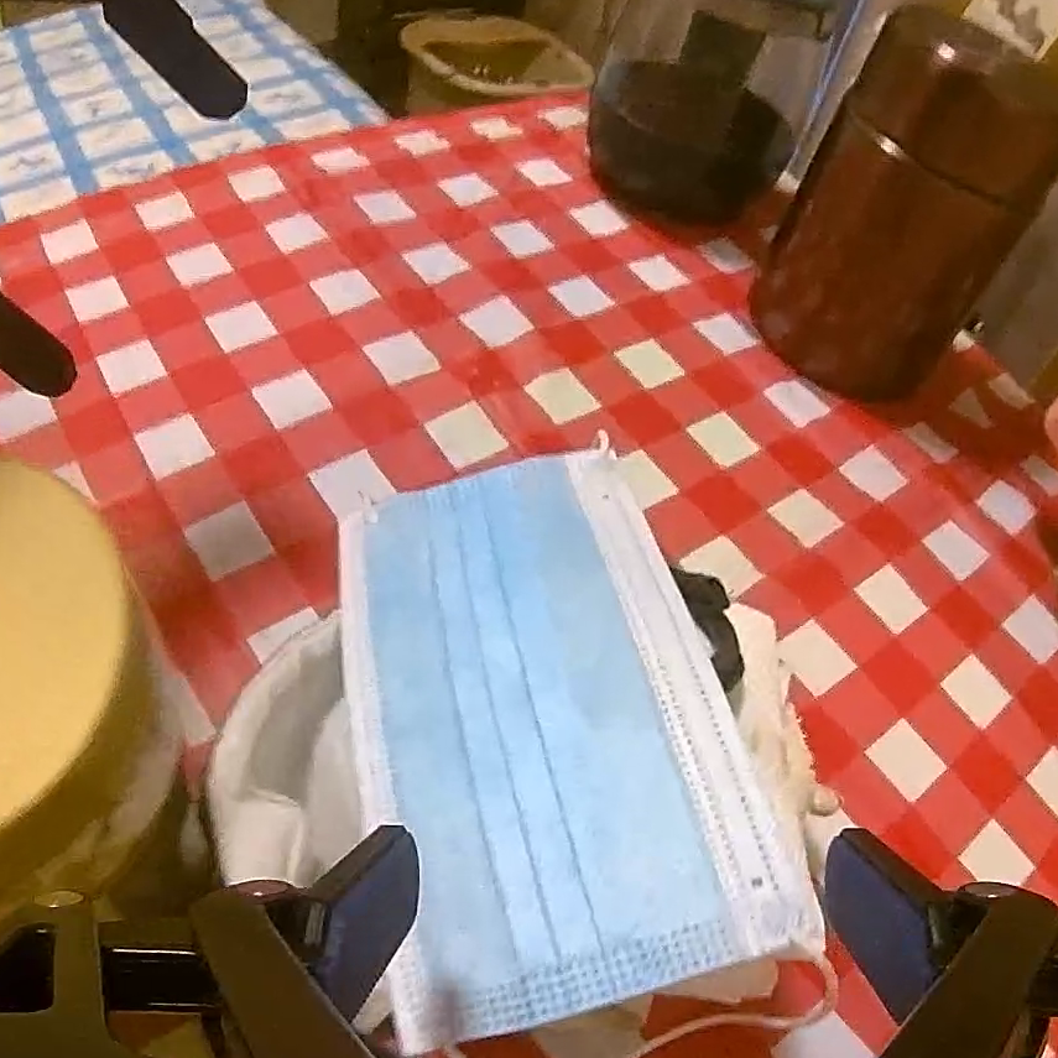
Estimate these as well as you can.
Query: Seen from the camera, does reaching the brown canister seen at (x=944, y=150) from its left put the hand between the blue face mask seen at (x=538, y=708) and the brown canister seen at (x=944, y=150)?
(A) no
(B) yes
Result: (B) yes
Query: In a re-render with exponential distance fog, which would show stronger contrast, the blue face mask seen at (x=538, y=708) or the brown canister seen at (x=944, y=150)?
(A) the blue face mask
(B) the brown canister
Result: (A) the blue face mask
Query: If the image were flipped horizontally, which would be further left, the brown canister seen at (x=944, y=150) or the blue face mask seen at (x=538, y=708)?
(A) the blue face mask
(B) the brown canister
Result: (B) the brown canister
